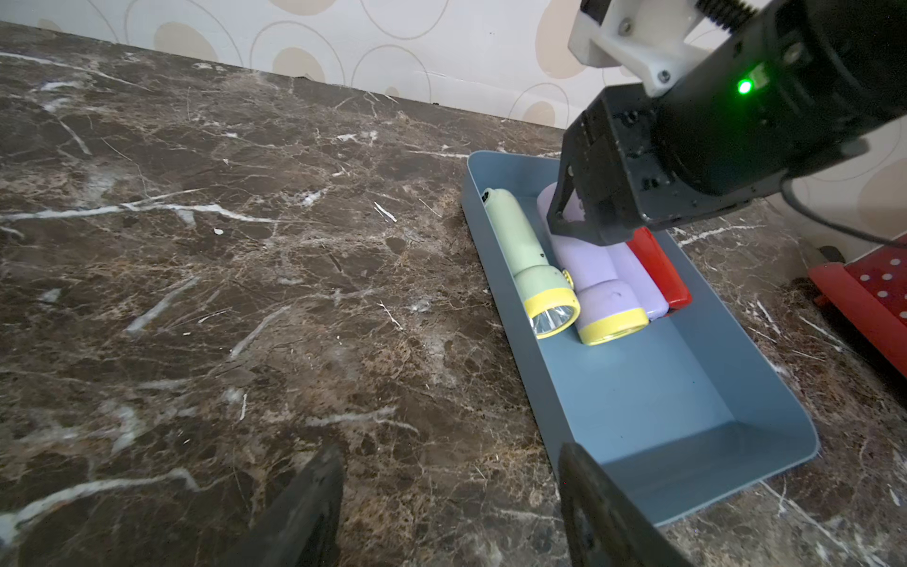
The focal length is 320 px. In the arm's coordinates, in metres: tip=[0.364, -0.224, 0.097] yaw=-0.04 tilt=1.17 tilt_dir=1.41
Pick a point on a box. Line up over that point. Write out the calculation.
Box: at (687, 442)
Going straight down, the gripper lands at: (402, 502)
Gap right in the picture ≈ 0.197 m
Gap up in the picture ≈ 0.039 m
Picture right, in the arm's axes = (cos(yaw), sin(yaw)) = (cos(-0.04), sin(-0.04)) = (0.999, -0.040)
Picture up, in the arm's axes = (-sin(yaw), cos(yaw)) = (0.040, 0.999)
Move = gap right × picture right + gap up × picture up = 0.197 × (0.999, -0.040) + 0.039 × (0.040, 0.999) = (0.198, 0.031) m
New position = tip + move = (0.364, -0.224) + (0.198, 0.031) = (0.562, -0.193) m
Length of the move = √(0.198² + 0.031²) = 0.200 m
Lined up before the move (within 0.02 m)? 0.200 ≥ 0.02, so no
